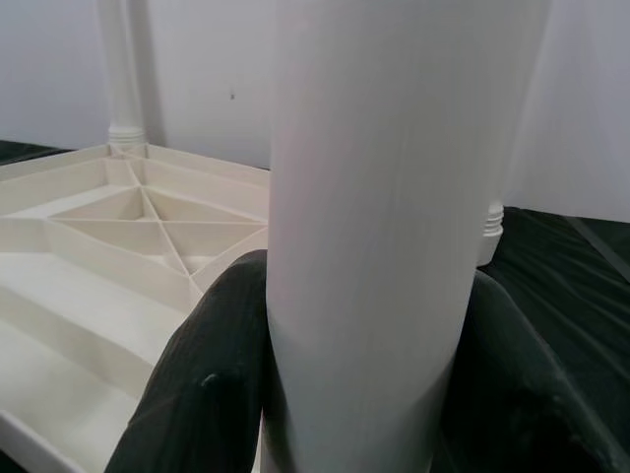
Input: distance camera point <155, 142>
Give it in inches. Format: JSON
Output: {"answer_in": 24.9}
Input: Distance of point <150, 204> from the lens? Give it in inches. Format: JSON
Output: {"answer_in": 16.8}
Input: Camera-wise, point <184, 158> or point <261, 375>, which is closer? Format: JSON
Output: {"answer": "point <261, 375>"}
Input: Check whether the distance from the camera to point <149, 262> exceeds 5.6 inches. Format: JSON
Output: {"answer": true}
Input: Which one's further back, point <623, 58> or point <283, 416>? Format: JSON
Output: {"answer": "point <623, 58>"}
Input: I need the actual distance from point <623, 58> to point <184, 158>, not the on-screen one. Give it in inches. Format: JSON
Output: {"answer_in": 22.0}
